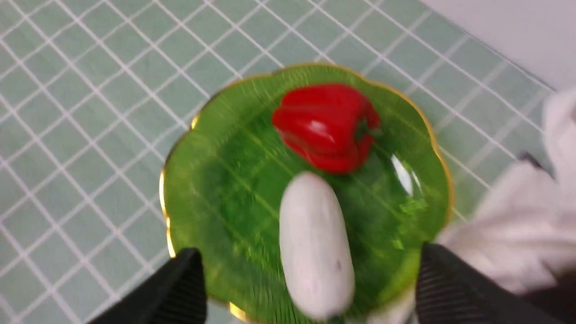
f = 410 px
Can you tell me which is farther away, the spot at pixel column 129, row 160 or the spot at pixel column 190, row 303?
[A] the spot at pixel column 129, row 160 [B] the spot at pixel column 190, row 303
[A] the spot at pixel column 129, row 160

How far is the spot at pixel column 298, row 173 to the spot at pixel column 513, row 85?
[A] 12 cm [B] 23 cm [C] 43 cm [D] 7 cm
[B] 23 cm

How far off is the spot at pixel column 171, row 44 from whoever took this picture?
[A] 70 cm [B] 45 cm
[B] 45 cm

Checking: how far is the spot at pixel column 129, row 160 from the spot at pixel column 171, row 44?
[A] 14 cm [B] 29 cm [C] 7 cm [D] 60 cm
[A] 14 cm

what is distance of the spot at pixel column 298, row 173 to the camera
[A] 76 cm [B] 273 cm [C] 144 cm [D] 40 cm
[D] 40 cm

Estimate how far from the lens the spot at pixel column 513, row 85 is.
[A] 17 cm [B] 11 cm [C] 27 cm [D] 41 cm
[D] 41 cm

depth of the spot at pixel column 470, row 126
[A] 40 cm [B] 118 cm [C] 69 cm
[A] 40 cm

